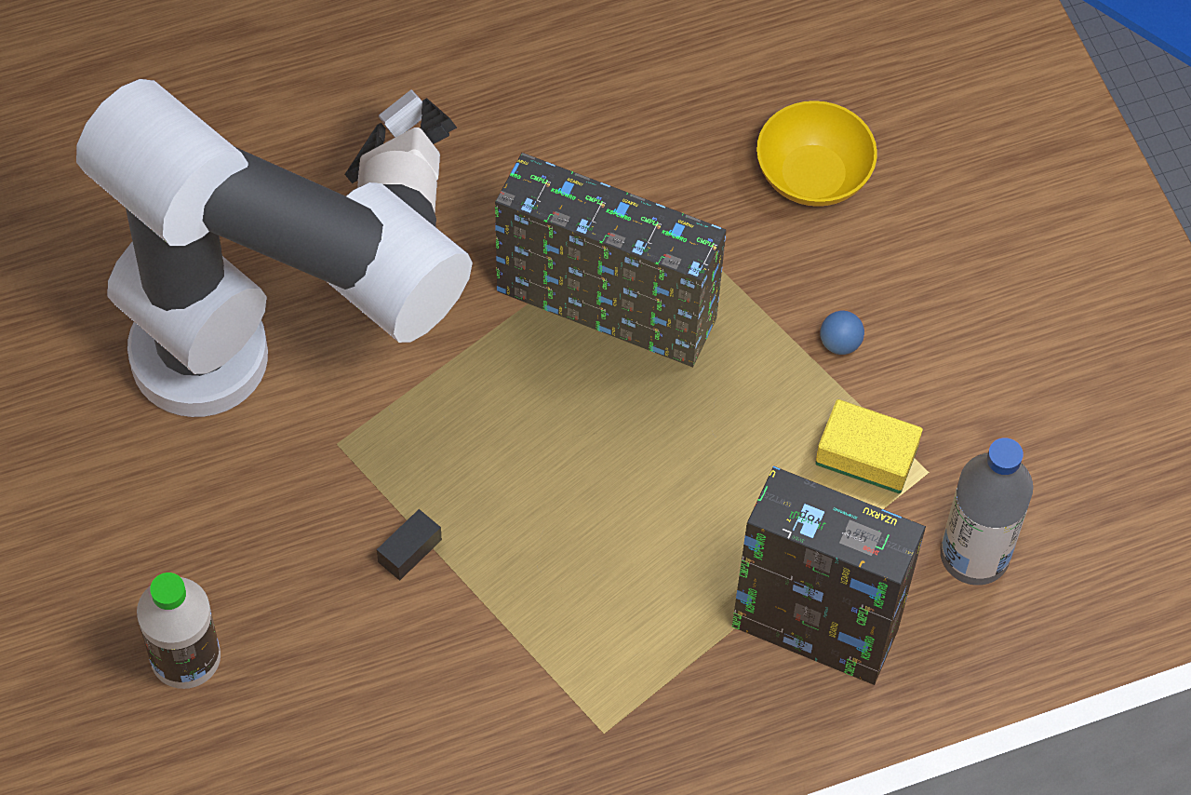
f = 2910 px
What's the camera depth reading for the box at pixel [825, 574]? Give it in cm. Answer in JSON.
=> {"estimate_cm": 251}
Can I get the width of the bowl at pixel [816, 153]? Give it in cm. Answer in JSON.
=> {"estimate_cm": 12}
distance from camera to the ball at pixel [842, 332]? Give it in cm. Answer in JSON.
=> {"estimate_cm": 279}
